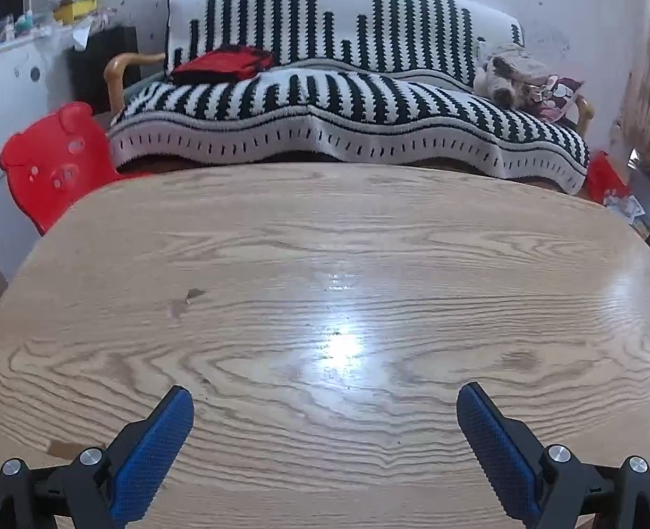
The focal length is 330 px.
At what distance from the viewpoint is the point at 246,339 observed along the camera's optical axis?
0.265 meters

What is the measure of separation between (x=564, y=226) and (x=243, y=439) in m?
0.564

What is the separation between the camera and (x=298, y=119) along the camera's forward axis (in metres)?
0.806

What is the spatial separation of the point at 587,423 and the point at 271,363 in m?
0.300

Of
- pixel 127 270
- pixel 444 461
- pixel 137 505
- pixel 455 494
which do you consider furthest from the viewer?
pixel 127 270

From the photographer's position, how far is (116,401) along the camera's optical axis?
0.682 ft

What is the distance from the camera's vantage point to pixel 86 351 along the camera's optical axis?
238 mm

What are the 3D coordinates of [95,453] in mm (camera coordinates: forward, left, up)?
(60, 62, -48)

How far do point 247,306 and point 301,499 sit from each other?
174mm

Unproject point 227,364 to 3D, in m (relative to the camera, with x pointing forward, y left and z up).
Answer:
(0.246, 0.079, -0.079)

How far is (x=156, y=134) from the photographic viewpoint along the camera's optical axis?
784 mm

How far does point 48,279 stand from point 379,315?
15.75 inches

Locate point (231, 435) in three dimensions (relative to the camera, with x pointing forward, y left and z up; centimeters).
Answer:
(20.1, 6.6, -11.9)

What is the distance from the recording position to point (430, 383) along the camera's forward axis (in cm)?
24.1

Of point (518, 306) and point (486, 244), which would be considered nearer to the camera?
point (518, 306)

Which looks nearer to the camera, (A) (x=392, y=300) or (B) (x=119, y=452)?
(B) (x=119, y=452)

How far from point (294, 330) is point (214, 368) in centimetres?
7.5

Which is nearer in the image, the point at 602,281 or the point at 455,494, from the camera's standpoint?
the point at 455,494

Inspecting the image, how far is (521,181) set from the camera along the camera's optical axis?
3.064 ft

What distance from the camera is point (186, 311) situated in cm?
28.3

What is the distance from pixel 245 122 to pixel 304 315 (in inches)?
27.40

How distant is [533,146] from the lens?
863 mm

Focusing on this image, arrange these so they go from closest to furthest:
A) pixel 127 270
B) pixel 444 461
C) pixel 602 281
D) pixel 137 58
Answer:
pixel 444 461
pixel 127 270
pixel 602 281
pixel 137 58
